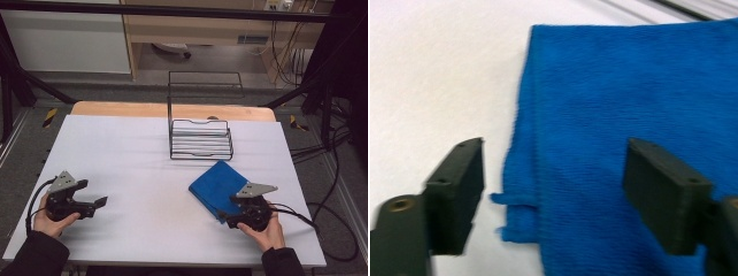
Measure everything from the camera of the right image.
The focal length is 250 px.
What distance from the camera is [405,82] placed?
183 millimetres

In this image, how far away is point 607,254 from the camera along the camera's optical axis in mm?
115

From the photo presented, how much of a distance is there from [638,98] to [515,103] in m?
0.078

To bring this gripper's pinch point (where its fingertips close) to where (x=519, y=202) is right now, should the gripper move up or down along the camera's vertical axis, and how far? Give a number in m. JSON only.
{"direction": "down", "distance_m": 0.027}

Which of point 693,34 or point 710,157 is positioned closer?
point 710,157

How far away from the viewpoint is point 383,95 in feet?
0.580

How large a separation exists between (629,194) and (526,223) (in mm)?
55

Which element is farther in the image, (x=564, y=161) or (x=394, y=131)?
(x=394, y=131)

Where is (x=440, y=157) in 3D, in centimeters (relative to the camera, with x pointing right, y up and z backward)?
(-7.1, -1.3, -15.0)

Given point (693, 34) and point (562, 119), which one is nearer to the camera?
point (562, 119)

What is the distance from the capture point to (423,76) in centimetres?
18.6

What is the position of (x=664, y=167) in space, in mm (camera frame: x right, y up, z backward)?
(33, -9, -78)

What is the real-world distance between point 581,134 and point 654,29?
0.097 m

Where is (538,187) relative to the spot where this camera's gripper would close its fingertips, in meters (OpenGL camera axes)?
(-0.007, -0.019, -0.016)

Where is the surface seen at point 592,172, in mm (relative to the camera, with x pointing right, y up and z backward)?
(19, -17, -131)

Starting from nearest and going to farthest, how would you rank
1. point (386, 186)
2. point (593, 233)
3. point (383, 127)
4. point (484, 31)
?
point (593, 233) → point (386, 186) → point (383, 127) → point (484, 31)

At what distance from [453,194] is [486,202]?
0.252 feet

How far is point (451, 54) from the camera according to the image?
19.8 centimetres

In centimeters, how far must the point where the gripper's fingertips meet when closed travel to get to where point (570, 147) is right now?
2.8

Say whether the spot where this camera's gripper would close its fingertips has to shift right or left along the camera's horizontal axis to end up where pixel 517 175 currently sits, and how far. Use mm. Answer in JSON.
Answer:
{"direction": "left", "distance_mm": 18}

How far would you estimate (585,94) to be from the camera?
156 millimetres

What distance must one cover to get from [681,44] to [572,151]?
10.9 cm

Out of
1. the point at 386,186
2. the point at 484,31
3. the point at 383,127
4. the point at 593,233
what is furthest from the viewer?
the point at 484,31

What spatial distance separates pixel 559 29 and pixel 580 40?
1.8 centimetres

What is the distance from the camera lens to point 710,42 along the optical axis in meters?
0.175

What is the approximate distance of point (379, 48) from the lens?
20.5 cm

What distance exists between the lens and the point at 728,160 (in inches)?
5.34
